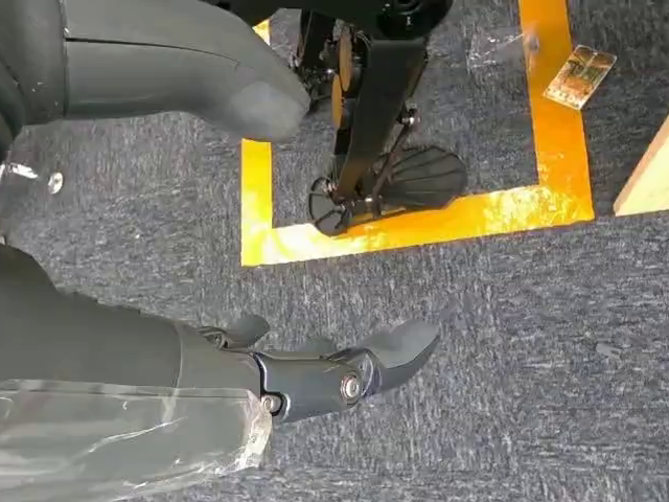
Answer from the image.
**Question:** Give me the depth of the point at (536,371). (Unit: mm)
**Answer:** Looks like 588 millimetres.

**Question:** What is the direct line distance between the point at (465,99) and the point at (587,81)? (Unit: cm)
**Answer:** I get 16.2 centimetres.

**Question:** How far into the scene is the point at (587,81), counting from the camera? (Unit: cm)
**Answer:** About 63.6 centimetres.

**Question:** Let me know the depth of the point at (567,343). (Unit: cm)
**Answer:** About 58.2 centimetres.

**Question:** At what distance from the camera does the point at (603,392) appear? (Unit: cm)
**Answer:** Close to 55.9 centimetres.

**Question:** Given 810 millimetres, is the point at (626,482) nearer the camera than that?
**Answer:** yes

